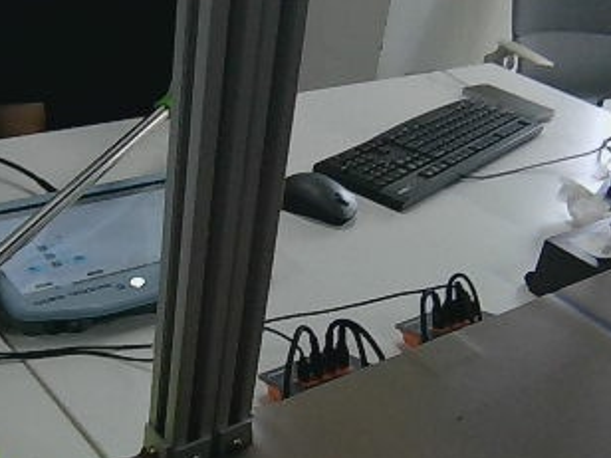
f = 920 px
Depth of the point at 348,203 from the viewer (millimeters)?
945 mm

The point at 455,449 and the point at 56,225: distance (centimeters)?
45.4 cm

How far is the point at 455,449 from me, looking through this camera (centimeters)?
56.2 cm

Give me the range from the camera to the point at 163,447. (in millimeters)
502 mm

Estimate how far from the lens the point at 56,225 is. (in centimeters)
84.9 cm

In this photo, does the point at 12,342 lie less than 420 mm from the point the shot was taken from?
no

